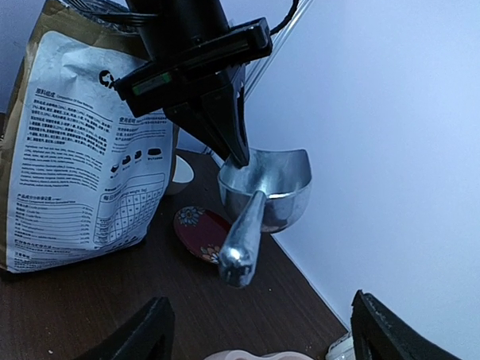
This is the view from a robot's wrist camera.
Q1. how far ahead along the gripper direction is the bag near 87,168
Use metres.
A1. Roughly 0.157 metres.

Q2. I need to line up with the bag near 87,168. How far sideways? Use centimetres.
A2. That's 17.8 centimetres to the left.

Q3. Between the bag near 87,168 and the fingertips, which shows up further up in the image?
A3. The bag near 87,168 is further up in the image.

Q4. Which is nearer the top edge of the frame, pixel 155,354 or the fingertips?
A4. The fingertips are closer to the top edge than pixel 155,354.

